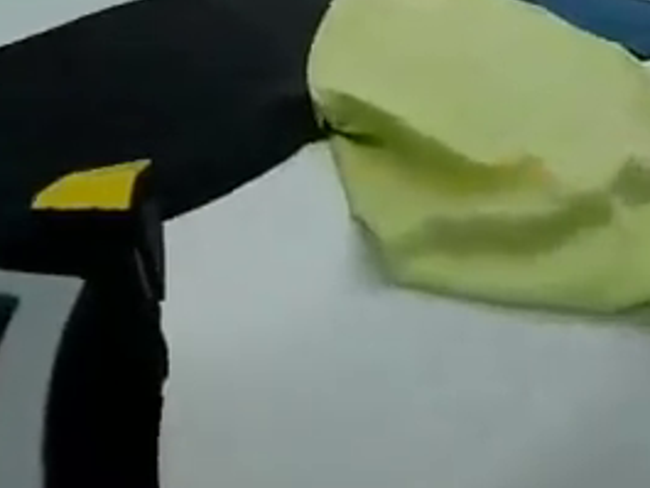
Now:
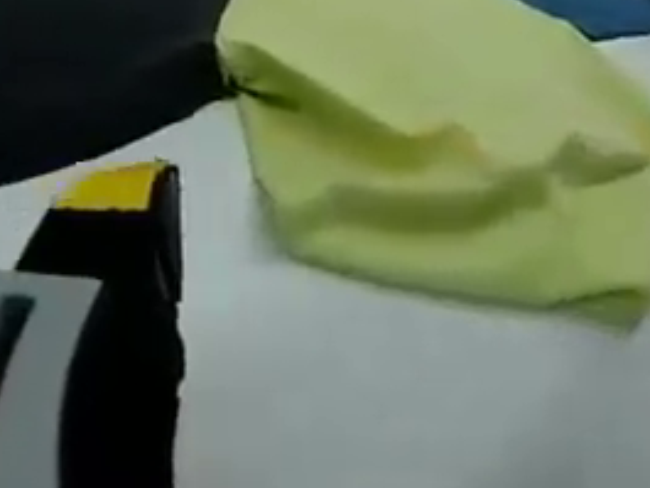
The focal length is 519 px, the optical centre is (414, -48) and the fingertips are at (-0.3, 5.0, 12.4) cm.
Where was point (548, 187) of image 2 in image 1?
[611, 207]
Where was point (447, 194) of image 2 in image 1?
[523, 219]
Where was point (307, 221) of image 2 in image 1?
[405, 252]
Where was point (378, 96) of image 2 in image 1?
[454, 130]
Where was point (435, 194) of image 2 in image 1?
[513, 219]
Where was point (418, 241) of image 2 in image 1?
[500, 263]
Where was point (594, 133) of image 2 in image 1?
[649, 154]
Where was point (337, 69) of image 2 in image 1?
[415, 106]
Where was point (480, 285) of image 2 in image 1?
[555, 299]
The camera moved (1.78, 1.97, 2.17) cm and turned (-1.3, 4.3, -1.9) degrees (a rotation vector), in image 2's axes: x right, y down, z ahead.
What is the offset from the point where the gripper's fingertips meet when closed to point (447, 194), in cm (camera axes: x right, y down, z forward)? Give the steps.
In image 1: (523, 219)
Lens distortion: too large to triangulate
Estimated depth ~ 20.6 cm
Right of the camera ~ 1.4 cm
Down from the camera ~ 10.4 cm
Offset = (right, down, depth) - fingertips = (1.4, 10.4, 20.6) - (-0.3, 5.0, 12.4) = (1.7, 5.4, 8.2) cm
If I closed now, would that point be between the fingertips? no
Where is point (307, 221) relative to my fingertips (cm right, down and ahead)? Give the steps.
In image 1: (405, 252)
Lens distortion: too large to triangulate
Estimated depth ~ 18.1 cm
Right of the camera ~ -4.2 cm
Down from the camera ~ 10.6 cm
Offset = (right, down, depth) - fingertips = (-4.2, 10.6, 18.1) - (-0.3, 5.0, 12.4) = (-3.9, 5.6, 5.7) cm
If I closed now, would that point be between the fingertips? no
